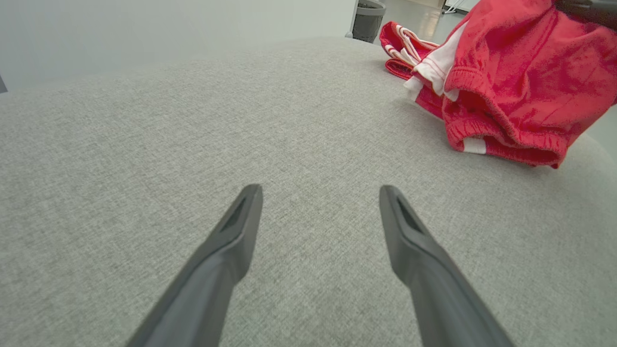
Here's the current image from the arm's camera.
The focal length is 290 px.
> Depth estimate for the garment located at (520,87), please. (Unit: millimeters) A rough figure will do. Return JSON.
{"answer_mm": 231}
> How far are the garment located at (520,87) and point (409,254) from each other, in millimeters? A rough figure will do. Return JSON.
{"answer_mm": 229}
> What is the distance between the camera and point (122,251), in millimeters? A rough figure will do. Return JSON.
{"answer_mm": 124}
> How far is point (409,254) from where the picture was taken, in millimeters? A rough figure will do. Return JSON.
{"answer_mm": 78}
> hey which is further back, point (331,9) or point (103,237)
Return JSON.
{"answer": "point (331,9)"}
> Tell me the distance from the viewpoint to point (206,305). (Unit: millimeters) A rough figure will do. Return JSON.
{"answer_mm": 66}
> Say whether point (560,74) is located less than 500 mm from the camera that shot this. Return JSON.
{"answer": true}
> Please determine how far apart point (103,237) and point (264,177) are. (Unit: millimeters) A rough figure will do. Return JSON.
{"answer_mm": 84}
